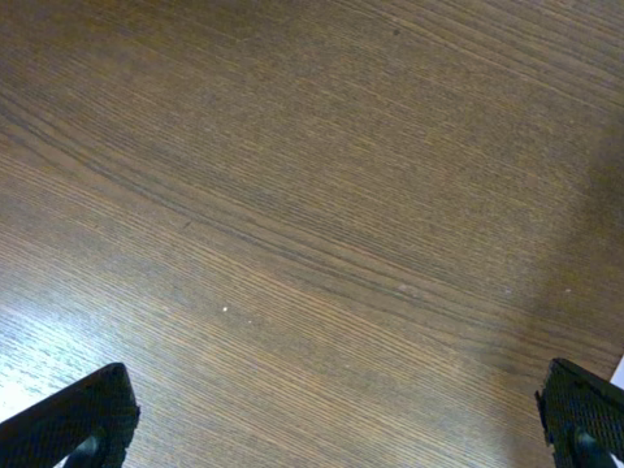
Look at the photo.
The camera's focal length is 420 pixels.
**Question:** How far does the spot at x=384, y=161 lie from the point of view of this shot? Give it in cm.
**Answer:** 26.5 centimetres

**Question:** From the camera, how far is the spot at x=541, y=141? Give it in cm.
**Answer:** 25.1 centimetres

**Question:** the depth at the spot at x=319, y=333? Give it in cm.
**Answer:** 26.7 centimetres

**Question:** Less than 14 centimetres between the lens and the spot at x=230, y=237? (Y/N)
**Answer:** N

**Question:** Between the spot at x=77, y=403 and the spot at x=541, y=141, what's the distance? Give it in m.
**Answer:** 0.268 metres

